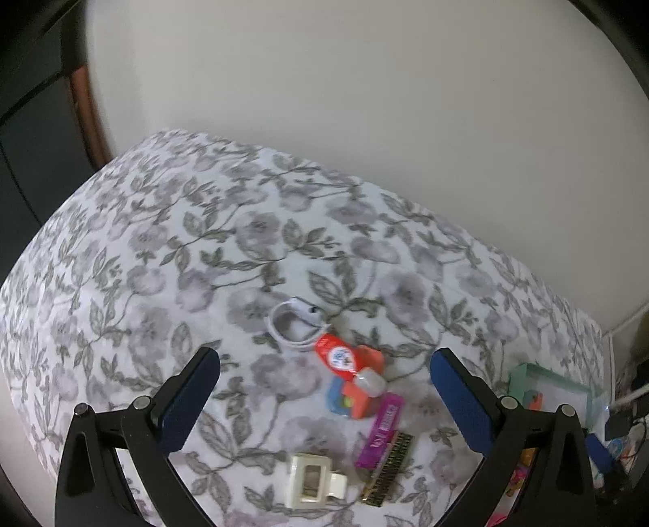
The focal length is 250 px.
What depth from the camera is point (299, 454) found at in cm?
17.5

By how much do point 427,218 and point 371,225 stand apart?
0.107 m

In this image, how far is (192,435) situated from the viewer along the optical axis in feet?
0.593

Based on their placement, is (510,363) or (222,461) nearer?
(222,461)

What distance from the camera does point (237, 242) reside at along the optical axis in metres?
0.311

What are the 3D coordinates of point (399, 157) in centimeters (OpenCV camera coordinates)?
(12.8, -20.5, 37.1)

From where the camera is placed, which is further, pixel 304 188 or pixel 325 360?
pixel 304 188

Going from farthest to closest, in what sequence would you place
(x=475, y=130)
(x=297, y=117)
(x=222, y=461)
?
(x=297, y=117) → (x=475, y=130) → (x=222, y=461)

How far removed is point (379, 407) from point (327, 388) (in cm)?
5.5

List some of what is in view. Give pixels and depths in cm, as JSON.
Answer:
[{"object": "gold patterned bar", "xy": [389, 474], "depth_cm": 17.1}, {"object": "purple bar", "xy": [383, 427], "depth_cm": 20.1}, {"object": "orange block", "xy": [357, 399], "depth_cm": 20.5}, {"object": "floral bed", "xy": [170, 259], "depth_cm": 28.4}, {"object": "red tube", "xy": [338, 356], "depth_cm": 21.1}, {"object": "cream plug adapter", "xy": [310, 480], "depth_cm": 15.6}]

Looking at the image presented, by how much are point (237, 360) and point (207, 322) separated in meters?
0.056

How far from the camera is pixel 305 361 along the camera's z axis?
0.787 ft

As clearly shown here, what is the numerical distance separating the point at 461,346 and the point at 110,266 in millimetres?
487

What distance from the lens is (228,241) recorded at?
310mm

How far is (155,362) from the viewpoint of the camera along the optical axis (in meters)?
0.213

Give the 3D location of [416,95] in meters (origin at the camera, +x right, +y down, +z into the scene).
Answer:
(0.142, -0.279, 0.284)

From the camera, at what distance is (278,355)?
0.787 feet

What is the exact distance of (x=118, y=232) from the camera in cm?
29.7
